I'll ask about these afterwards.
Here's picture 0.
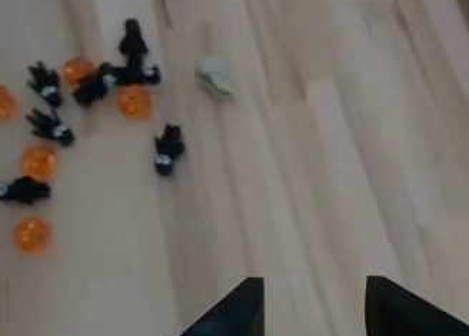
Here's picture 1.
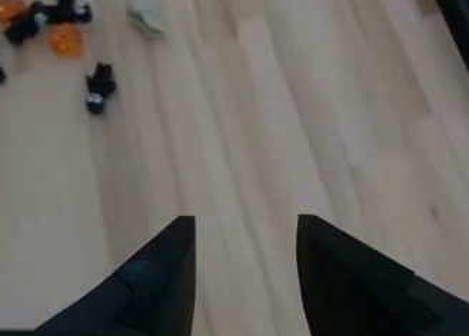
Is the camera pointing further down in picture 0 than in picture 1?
no
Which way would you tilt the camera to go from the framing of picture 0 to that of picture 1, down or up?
down
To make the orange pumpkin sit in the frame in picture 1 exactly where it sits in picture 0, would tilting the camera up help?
yes
